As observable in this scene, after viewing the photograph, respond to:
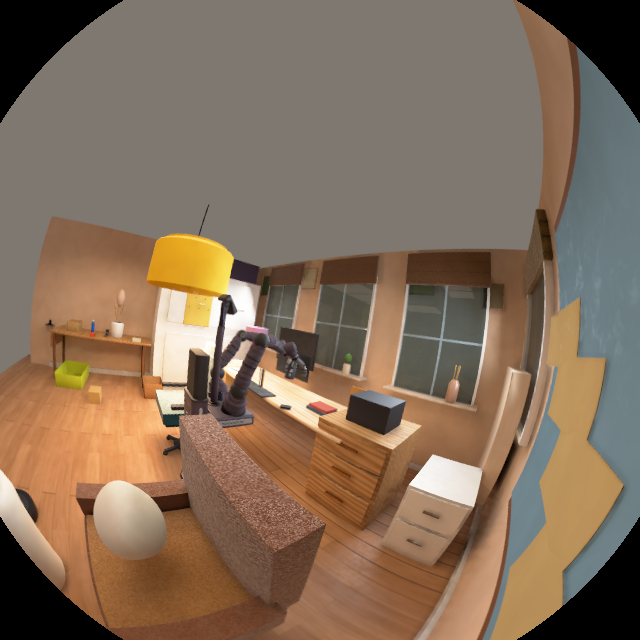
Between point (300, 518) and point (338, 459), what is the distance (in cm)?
122.3

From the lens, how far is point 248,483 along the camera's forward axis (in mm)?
507

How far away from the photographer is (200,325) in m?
3.624

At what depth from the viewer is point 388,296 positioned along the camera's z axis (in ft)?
9.251

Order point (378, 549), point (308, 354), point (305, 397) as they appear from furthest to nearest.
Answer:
1. point (308, 354)
2. point (305, 397)
3. point (378, 549)

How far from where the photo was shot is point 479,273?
1.942 meters

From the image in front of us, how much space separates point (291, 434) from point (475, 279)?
3010mm

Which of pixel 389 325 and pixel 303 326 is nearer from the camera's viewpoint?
pixel 389 325

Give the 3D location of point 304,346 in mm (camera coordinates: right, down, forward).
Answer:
(-190, 324, 2752)

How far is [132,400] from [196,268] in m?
2.471

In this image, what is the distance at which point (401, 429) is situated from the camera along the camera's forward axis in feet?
5.148

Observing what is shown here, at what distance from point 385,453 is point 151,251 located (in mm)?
4763

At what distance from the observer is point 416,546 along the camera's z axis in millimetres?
875

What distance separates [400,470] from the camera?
58.49 inches

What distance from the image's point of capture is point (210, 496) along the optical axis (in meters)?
0.512

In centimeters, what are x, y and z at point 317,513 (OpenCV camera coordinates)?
(-2.1, 161.7, 140.6)

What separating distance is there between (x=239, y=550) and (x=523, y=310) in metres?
2.746

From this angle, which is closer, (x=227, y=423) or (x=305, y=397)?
(x=227, y=423)

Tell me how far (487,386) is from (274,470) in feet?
7.802

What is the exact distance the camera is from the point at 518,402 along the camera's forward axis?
1.072 meters

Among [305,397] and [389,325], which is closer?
[305,397]

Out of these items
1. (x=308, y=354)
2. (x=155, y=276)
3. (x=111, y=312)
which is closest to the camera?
(x=155, y=276)

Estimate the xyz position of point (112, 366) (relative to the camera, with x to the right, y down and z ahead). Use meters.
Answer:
(-3.940, 0.883, 2.951)
